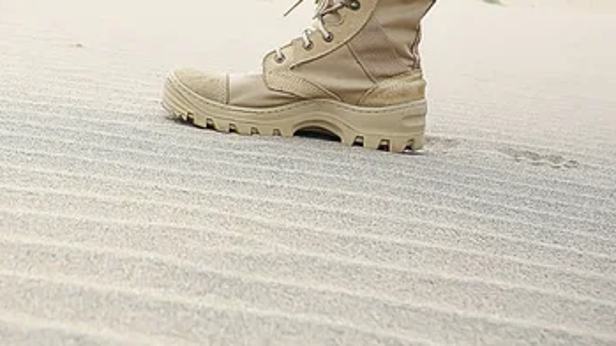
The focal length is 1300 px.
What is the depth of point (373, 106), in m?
1.476
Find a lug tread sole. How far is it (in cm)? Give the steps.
Position in the image: (302, 117)
Edges: (165, 106), (422, 131)
Apparent size = √((422 - 165)² + (131 - 106)²) = 258 px
Real size ≈ 29.7 cm
Distance = focal length × real size / apparent size = 1300 × 29.7 / 258 = 149.7 cm
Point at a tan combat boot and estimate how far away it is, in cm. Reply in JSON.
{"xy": [339, 43], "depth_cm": 147.9}
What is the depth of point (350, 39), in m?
1.474
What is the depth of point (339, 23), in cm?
147.5
